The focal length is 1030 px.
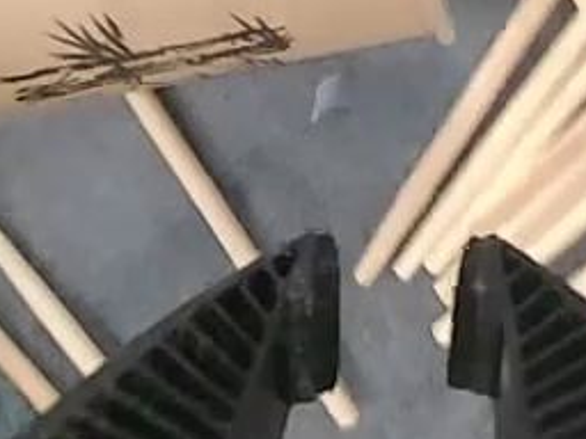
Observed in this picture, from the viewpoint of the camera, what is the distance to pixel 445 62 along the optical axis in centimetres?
22.2

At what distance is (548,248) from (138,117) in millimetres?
95

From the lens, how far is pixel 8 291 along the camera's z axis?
0.245 meters

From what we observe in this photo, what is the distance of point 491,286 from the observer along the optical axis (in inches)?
4.79

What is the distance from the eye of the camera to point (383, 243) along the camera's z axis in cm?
23.1

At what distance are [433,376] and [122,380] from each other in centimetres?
14.7

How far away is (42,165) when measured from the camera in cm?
23.6

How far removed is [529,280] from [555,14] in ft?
0.360

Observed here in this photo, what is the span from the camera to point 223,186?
0.234m

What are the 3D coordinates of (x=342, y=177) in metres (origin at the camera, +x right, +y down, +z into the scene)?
(0.011, -0.009, 0.231)

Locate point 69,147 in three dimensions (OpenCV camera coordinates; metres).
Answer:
(-0.049, -0.016, 0.234)

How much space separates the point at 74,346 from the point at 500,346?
14.7 cm

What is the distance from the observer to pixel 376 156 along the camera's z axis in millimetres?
229

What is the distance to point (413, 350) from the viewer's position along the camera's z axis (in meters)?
0.242

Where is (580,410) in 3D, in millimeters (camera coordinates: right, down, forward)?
(28, 19, 100)

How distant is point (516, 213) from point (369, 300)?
0.131 feet

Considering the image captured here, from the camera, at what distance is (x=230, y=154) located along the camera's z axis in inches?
9.13

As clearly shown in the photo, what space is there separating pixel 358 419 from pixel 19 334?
3.13 inches
